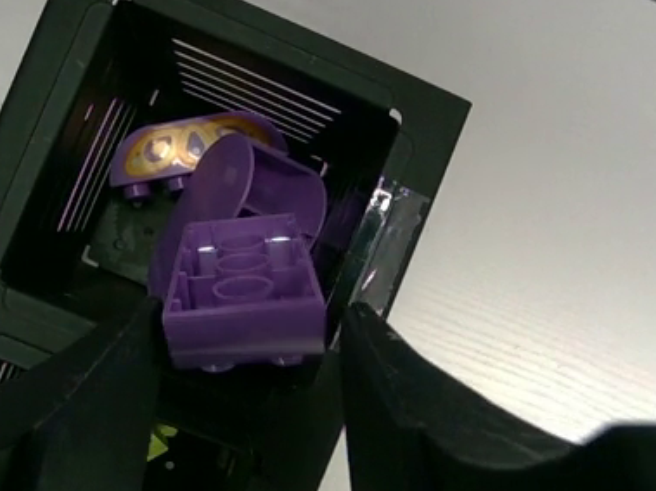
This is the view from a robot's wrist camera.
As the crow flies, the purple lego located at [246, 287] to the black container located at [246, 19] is 67 millimeters.
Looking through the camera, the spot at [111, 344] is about 110 millimeters away.
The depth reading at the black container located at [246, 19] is 162 millimeters.
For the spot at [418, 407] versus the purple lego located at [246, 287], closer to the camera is the spot at [418, 407].
